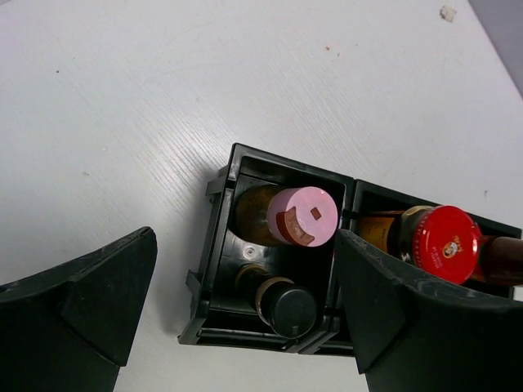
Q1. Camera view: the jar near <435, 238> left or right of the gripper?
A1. Compared with the jaws, the jar near <435, 238> is off to the right.

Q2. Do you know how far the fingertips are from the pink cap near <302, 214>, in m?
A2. The distance separating the pink cap near <302, 214> from the fingertips is 0.10 m.

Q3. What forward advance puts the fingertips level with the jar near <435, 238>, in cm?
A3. To be level with the jar near <435, 238>, the gripper must still advance 5 cm.

